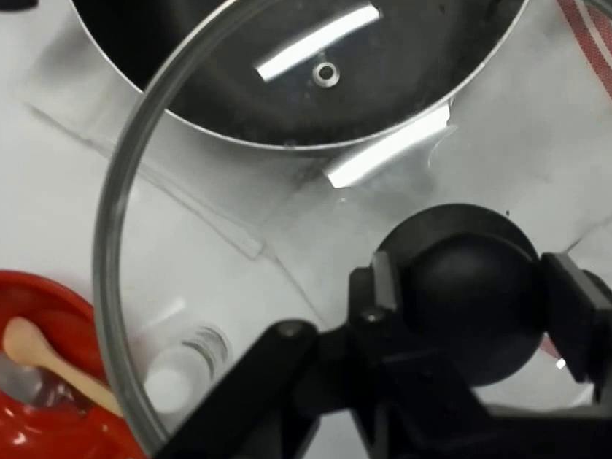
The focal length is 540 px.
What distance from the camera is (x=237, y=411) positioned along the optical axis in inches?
3.77

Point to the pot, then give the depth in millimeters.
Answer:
(120, 22), 345 millimeters

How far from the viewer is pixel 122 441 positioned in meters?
0.405

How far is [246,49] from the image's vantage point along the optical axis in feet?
1.255

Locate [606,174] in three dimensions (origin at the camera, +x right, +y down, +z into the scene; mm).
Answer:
(207, -38, 348)

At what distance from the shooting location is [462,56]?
0.341 meters

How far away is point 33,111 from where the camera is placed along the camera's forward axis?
0.418m

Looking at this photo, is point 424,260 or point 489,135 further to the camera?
point 489,135

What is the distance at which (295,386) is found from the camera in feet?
0.344

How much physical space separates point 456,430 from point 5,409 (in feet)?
1.422

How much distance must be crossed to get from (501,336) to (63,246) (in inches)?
14.19

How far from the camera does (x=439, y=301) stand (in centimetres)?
15.4

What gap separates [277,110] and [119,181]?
0.618ft

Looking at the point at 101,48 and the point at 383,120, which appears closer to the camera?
the point at 101,48

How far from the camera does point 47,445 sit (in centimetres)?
42.3

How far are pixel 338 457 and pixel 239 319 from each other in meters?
0.126

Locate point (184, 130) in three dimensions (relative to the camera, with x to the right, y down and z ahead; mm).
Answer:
(-85, -71, 396)

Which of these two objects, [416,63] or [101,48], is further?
[416,63]
